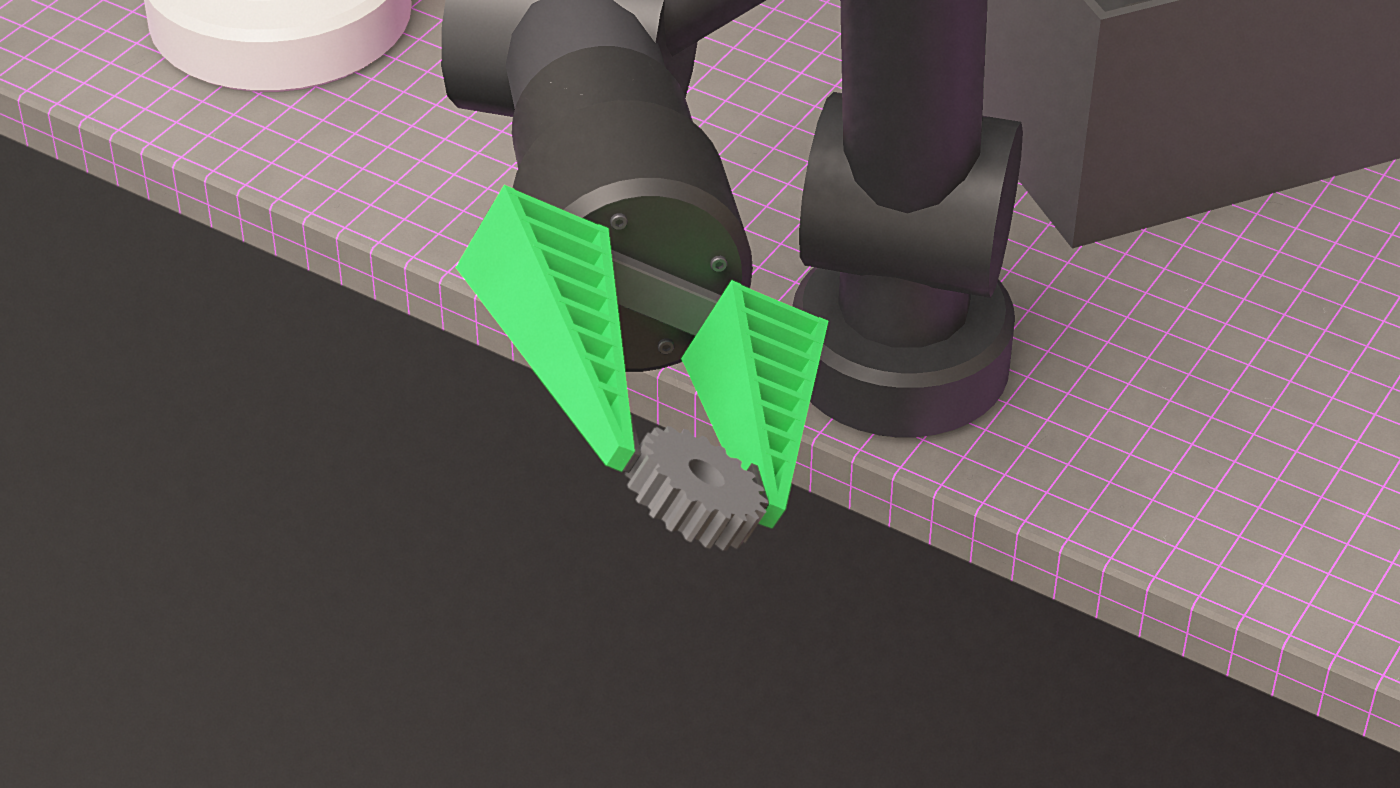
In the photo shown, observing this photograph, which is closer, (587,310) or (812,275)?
(587,310)

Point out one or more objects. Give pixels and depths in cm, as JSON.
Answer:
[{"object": "gear", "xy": [697, 488], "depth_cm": 70.8}]

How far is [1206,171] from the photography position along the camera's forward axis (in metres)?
1.18

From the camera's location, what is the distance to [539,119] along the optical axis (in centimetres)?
85.0

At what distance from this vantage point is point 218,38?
123.3cm

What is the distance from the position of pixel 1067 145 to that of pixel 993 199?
0.15 m

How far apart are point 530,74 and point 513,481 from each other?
4.641 ft

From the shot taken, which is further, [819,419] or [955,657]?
[955,657]

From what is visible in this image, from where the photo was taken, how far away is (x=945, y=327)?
1.07 meters

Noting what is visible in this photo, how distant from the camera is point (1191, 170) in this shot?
3.846 ft

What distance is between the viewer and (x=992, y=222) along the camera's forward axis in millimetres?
1018

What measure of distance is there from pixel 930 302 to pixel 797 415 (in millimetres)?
305

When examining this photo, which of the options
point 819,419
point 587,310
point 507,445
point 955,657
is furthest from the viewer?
point 507,445

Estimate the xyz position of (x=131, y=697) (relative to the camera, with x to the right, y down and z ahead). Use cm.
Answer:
(-44.0, 23.5, 211.1)

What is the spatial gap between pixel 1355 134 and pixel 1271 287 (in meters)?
0.09

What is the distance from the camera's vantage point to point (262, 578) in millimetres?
2203

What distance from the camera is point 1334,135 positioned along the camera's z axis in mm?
1194

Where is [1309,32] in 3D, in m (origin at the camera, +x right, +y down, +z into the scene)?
(0.256, -0.152, 1.145)
